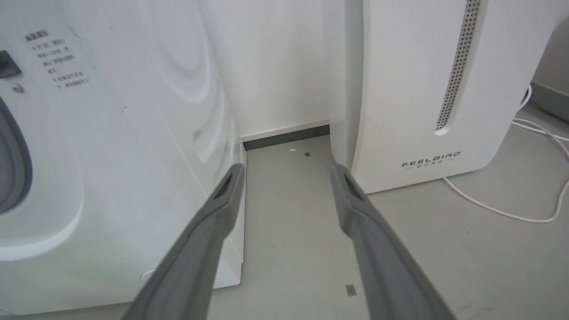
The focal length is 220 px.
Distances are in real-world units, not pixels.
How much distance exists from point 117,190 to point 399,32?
17.89 inches

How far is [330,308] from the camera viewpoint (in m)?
0.41

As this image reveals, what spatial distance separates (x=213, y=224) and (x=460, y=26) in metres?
0.46

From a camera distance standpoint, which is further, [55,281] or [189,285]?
[55,281]

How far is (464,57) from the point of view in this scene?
36.8cm

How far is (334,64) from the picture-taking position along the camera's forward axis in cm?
47.6

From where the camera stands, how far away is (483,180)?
55.9 centimetres

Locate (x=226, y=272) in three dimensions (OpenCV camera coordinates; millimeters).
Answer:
(-108, 216, 410)

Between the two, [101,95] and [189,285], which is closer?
[189,285]

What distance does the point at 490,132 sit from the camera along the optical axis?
0.48 metres

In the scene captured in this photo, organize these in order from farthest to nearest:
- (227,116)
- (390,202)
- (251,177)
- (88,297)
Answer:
(251,177), (227,116), (390,202), (88,297)

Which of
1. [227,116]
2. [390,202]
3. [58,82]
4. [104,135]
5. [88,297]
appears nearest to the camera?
[58,82]

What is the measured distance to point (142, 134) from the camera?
225 mm

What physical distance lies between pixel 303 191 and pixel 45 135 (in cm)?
54.6

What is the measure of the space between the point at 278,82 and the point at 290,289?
0.59m

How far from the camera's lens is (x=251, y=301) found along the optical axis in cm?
44.0

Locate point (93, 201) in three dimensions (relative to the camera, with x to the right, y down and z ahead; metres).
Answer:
(-0.237, 0.054, 0.265)

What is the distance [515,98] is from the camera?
16.98 inches

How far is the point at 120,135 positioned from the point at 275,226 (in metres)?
0.43

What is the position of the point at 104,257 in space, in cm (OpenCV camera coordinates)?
(-28.6, 15.9, 33.8)

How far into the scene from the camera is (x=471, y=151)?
0.52m

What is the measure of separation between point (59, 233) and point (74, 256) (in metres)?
0.05

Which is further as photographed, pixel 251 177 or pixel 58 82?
pixel 251 177
